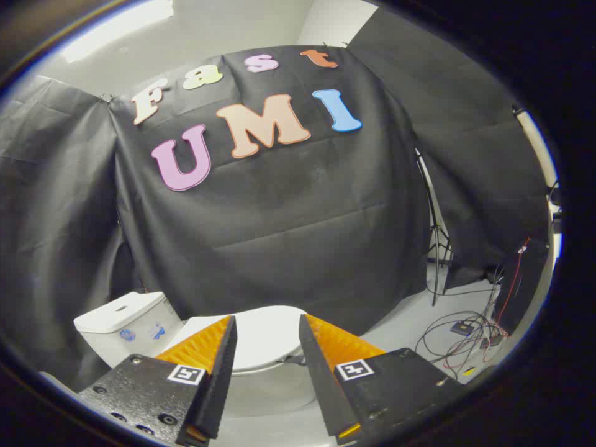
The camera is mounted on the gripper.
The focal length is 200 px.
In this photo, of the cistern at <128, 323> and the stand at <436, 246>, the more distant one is the stand.
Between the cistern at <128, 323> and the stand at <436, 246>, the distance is 114.5 centimetres.
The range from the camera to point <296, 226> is 72.0 centimetres.
